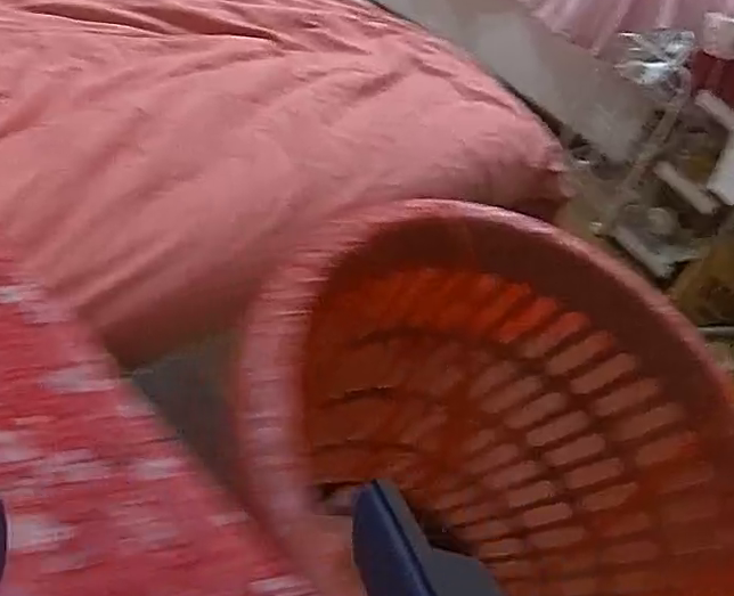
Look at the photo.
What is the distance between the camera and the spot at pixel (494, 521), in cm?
44.5 cm
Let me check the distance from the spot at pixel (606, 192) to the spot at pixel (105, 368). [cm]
218.1 cm
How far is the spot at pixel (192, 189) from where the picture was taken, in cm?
66.7 cm
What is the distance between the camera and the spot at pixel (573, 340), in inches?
14.9 in
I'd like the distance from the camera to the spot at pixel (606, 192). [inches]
85.0 in
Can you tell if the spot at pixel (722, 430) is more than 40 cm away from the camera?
no
